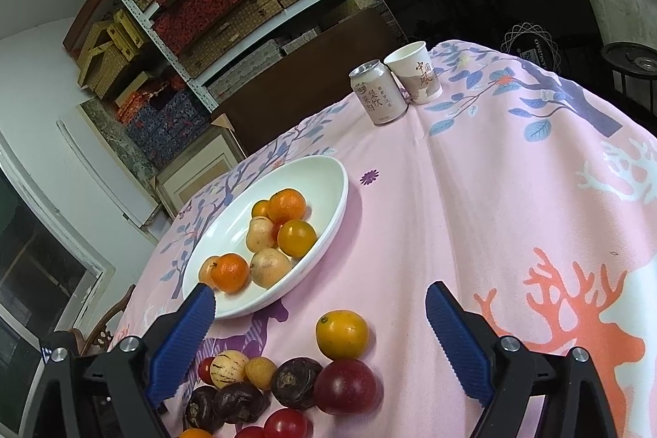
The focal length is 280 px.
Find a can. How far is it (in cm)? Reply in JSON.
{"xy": [377, 92], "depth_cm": 38.4}
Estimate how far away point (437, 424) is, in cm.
11.1
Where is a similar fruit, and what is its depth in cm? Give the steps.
Position in the image: (270, 268)
Opposite edges: (252, 280), (283, 252)
Size in pixels = √((283 - 252)² + (280 - 252)²) = 42 px
Physical size ≈ 4.0 cm
Distance from the camera = focal length · physical size / size in pixels = 280 · 4.0 / 42 = 26.7 cm
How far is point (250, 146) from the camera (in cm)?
127.2
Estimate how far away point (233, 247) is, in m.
0.395
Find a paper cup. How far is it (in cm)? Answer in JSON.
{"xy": [415, 72], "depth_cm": 36.2}
